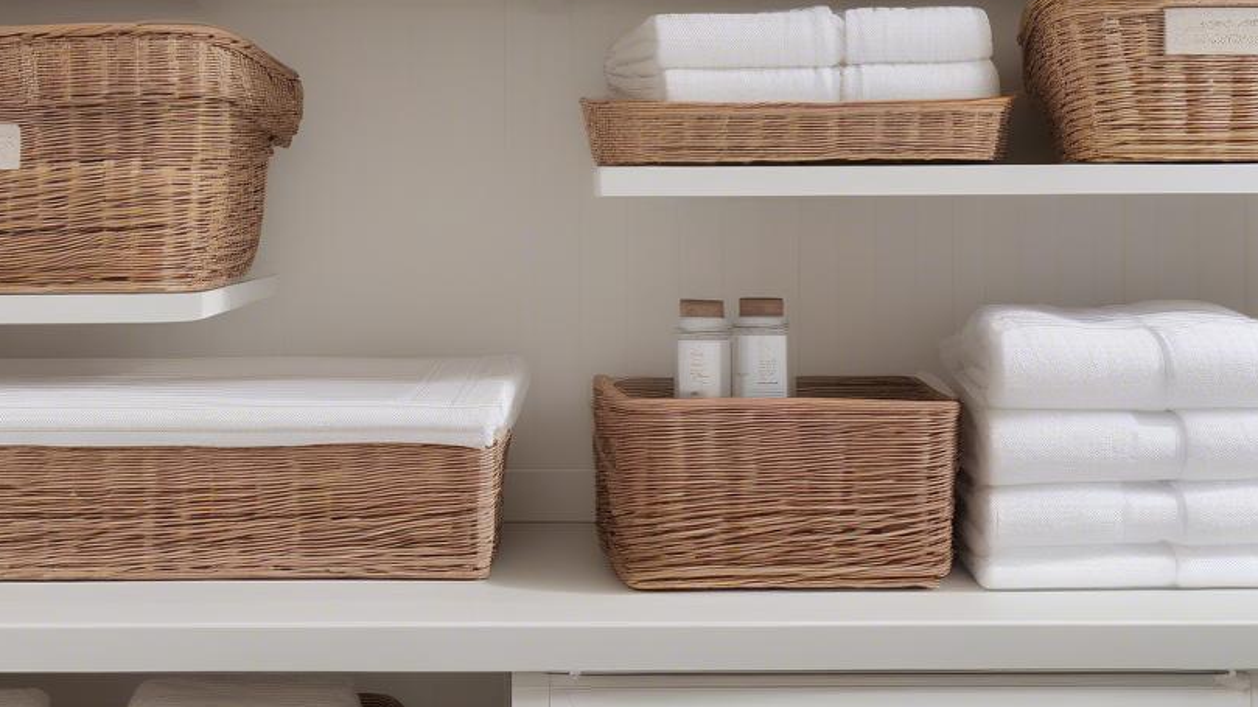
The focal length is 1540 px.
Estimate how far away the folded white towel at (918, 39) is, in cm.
146.9
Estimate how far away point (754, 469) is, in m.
1.438
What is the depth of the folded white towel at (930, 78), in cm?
146.5
